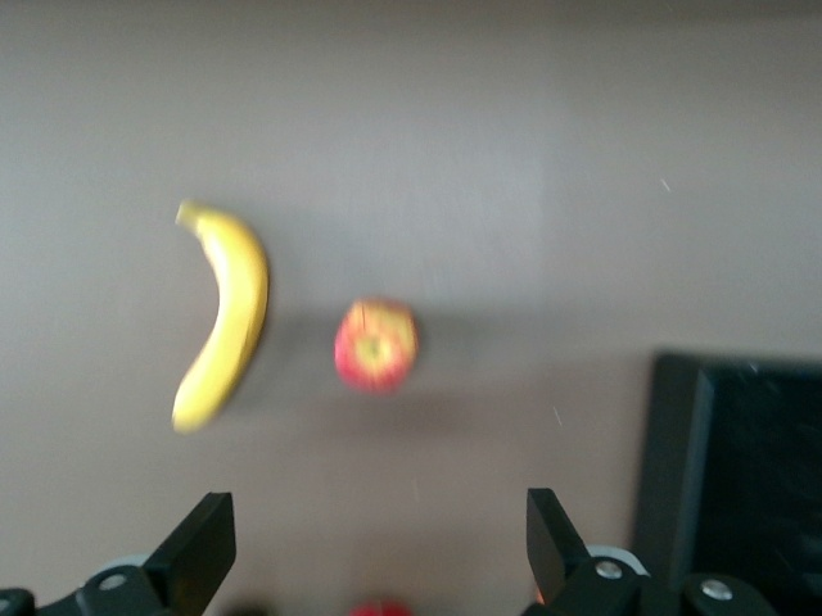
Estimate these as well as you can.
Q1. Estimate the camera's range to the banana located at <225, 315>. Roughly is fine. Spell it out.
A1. Four hundred thirteen millimetres.

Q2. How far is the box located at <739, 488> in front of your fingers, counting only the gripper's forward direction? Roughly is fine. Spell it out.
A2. Two hundred three millimetres.

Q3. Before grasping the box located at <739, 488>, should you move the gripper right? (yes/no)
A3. Yes.

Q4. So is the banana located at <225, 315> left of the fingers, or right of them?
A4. Left.

